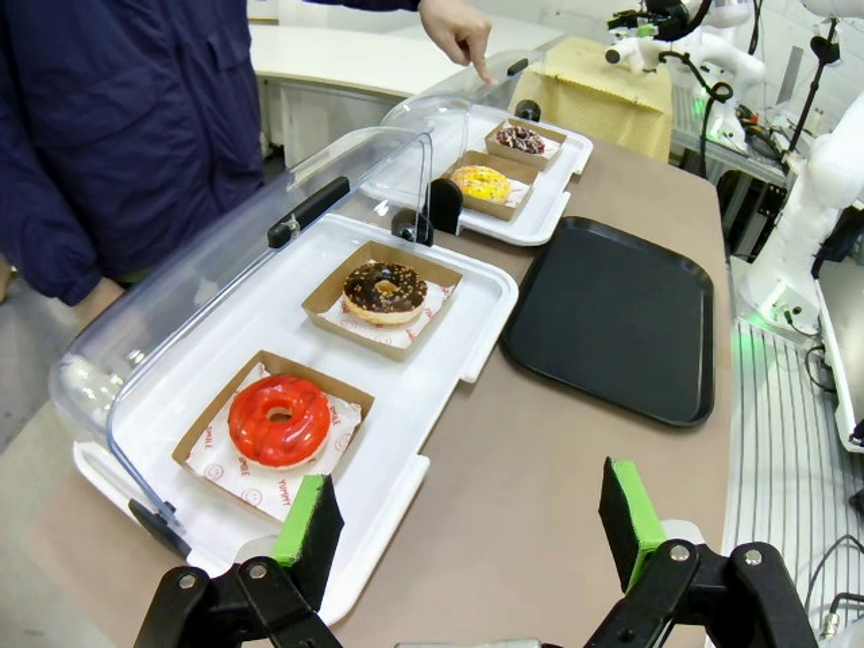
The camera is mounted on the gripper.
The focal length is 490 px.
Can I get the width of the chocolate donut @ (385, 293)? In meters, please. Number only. 0.093
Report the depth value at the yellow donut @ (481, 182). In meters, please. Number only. 0.739
